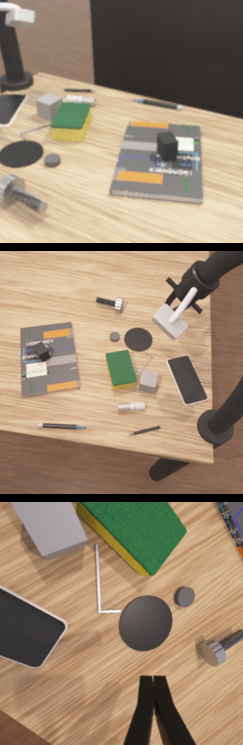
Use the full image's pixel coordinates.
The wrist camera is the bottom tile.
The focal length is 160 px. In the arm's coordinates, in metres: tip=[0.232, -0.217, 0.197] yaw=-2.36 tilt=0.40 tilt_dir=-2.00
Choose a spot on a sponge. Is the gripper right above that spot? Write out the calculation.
Sponge: at (134, 527)
Where the gripper would land: (119, 640)
Gap right in the image ≈ 0.013 m
Gap up in the image ≈ 0.138 m
Image right, in the arm's axes = (cos(yaw), sin(yaw)) = (cos(-2.36), sin(-2.36)) = (-0.710, -0.704)
Image up, in the arm's axes = (-sin(yaw), cos(yaw)) = (0.704, -0.710)
Move = gap right × image right + gap up × image up = 0.013 × (-0.710, -0.704) + 0.138 × (0.704, -0.710) = (0.088, -0.107) m
Goal = tip + move = (0.232, -0.217) + (0.088, -0.107) = (0.320, -0.324) m
Length of the move = √(0.088² + (-0.107)²) = 0.139 m
Lined up (within 0.02 m)? 0.139 ≥ 0.02, so no
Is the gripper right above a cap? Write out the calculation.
Cap: at (184, 597)
Where the gripper would land: (119, 640)
Gap right in the image ≈ 0.102 m
Gap up in the image ≈ 0.060 m
Image right, in the arm's axes = (cos(yaw), sin(yaw)) = (cos(-2.36), sin(-2.36)) = (-0.710, -0.704)
Image up, in the arm's axes = (-sin(yaw), cos(yaw)) = (0.704, -0.710)
Move = gap right × image right + gap up × image up = 0.102 × (-0.710, -0.704) + 0.060 × (0.704, -0.710) = (-0.030, -0.114) m
Goal = tip + move = (0.232, -0.217) + (-0.030, -0.114) = (0.202, -0.331) m
Length of the move = √((-0.030)² + (-0.114)²) = 0.118 m
Lined up (within 0.02 m)? 0.118 ≥ 0.02, so no
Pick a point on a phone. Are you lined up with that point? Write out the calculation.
Phone: at (4, 620)
Where the gripper would land: (119, 640)
Gap right in the image ≈ -0.127 m
Gap up in the image ≈ 0.045 m
Image right, in the arm's axes = (cos(yaw), sin(yaw)) = (cos(-2.36), sin(-2.36)) = (-0.710, -0.704)
Image up, in the arm's axes = (-sin(yaw), cos(yaw)) = (0.704, -0.710)
Move = gap right × image right + gap up × image up = -0.127 × (-0.710, -0.704) + 0.045 × (0.704, -0.710) = (0.122, 0.057) m
Goal = tip + move = (0.232, -0.217) + (0.122, 0.057) = (0.354, -0.160) m
Length of the move = √(0.122² + 0.057²) = 0.135 m
Lined up (within 0.02 m)? 0.135 ≥ 0.02, so no
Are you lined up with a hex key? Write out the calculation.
Hex key: at (99, 584)
Where the gripper would land: (119, 640)
Gap right in the image ≈ -0.024 m
Gap up in the image ≈ 0.080 m
Image right, in the arm's axes = (cos(yaw), sin(yaw)) = (cos(-2.36), sin(-2.36)) = (-0.710, -0.704)
Image up, in the arm's axes = (-sin(yaw), cos(yaw)) = (0.704, -0.710)
Move = gap right × image right + gap up × image up = -0.024 × (-0.710, -0.704) + 0.080 × (0.704, -0.710) = (0.073, -0.040) m
Goal = tip + move = (0.232, -0.217) + (0.073, -0.040) = (0.305, -0.257) m
Length of the move = √(0.073² + (-0.040)²) = 0.083 m
Lined up (within 0.02 m)? 0.083 ≥ 0.02, so no
